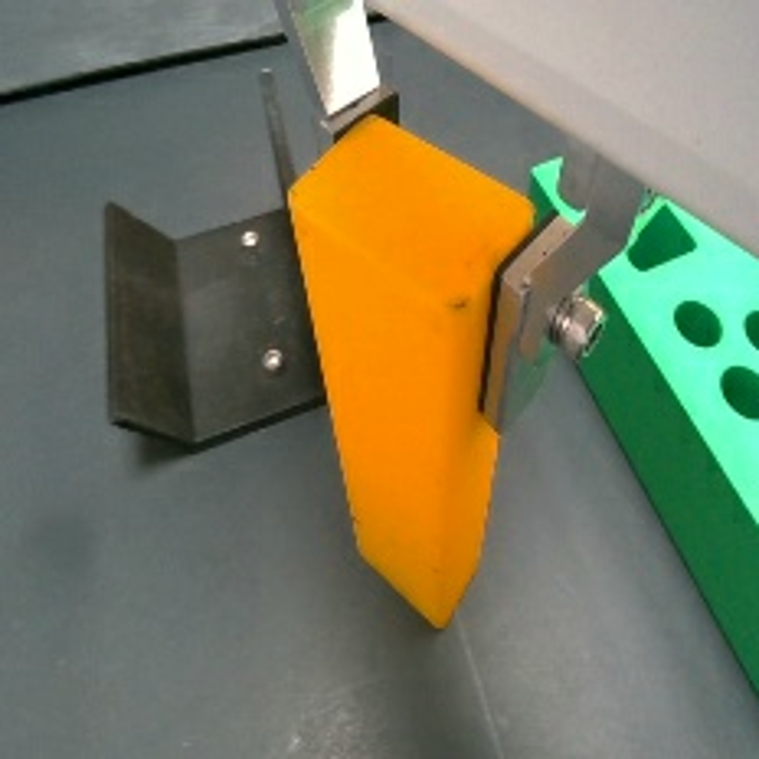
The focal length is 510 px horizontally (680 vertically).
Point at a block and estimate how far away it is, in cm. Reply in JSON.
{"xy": [404, 243], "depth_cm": 12.1}
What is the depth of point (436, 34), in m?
0.076
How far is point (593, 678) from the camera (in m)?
0.214
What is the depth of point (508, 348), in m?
0.124
